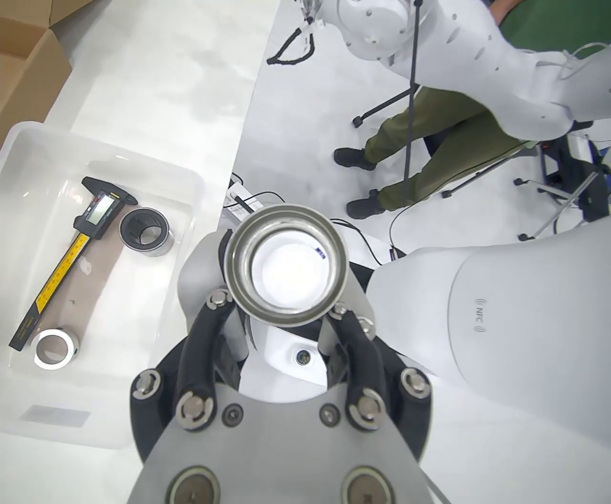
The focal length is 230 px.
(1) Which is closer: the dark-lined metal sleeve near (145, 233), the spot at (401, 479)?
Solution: the spot at (401, 479)
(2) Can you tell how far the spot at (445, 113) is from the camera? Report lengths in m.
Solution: 0.745 m
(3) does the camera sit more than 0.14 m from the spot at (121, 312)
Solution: yes
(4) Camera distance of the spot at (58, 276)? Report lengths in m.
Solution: 0.268 m
